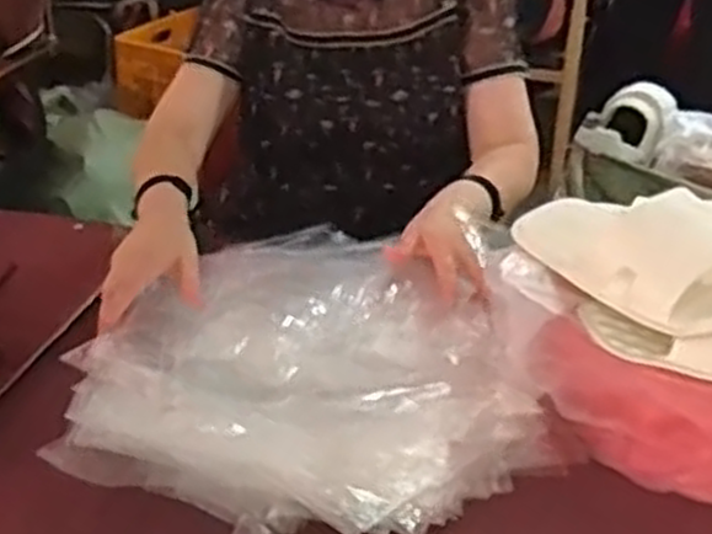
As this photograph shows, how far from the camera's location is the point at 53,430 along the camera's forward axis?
2.706 ft

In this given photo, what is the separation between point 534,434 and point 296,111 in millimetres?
537

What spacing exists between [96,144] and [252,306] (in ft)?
3.990

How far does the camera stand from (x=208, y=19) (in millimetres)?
1202

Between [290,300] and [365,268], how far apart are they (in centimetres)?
8.9

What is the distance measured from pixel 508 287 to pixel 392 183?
406 mm

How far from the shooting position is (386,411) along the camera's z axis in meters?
0.775

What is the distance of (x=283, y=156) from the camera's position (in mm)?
1221

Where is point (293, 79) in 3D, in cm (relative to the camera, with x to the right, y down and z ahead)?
(-8.2, -23.4, 117.9)

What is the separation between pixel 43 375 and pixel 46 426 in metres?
0.076

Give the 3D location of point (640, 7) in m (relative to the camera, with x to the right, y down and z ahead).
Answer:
(0.668, -0.626, 2.452)

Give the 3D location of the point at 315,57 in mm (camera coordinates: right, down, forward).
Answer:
(-54, -262, 1186)

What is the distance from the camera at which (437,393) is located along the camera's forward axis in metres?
0.800

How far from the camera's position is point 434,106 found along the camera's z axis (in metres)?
1.205

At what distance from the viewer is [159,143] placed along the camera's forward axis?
3.792 feet

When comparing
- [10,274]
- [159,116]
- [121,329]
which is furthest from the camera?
[159,116]

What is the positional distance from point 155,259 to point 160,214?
0.225ft

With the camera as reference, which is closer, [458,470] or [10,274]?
[458,470]

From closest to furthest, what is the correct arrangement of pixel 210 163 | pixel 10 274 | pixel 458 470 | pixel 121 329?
pixel 458 470, pixel 121 329, pixel 10 274, pixel 210 163

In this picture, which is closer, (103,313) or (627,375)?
(627,375)

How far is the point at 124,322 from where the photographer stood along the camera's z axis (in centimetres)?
91.3

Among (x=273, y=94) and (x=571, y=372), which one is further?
(x=273, y=94)

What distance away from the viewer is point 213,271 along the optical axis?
1.008 metres
